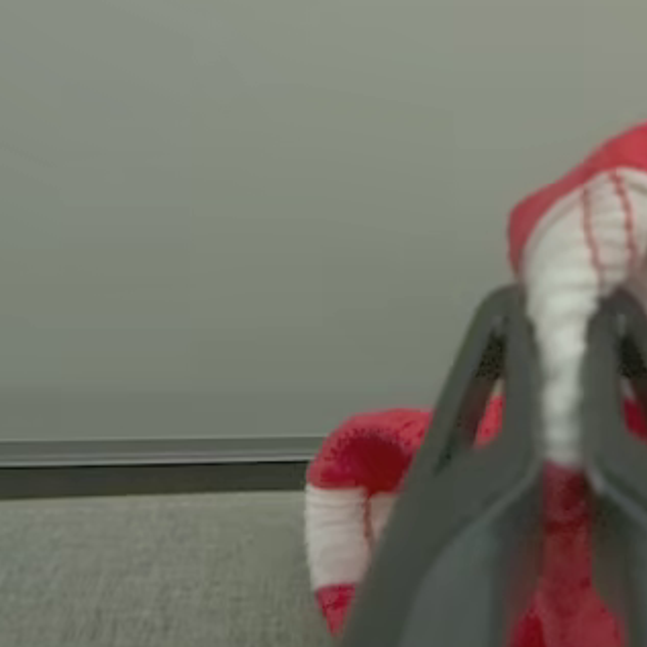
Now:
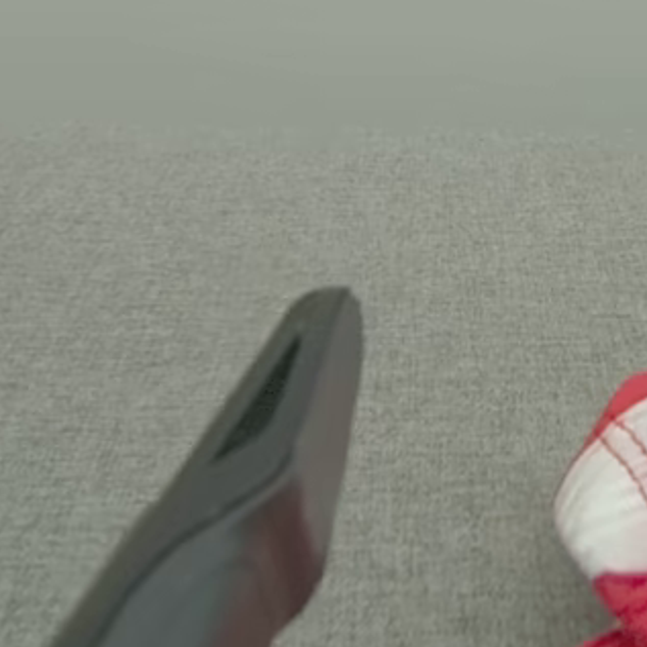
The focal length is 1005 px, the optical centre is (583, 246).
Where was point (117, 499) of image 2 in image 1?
out of view
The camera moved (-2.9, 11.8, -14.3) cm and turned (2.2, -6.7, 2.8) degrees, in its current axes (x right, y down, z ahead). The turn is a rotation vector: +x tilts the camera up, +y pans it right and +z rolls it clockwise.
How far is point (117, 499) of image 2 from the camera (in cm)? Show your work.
Same point in image 1: out of view, so can't triangulate
Estimated depth ≈ 18.0 cm
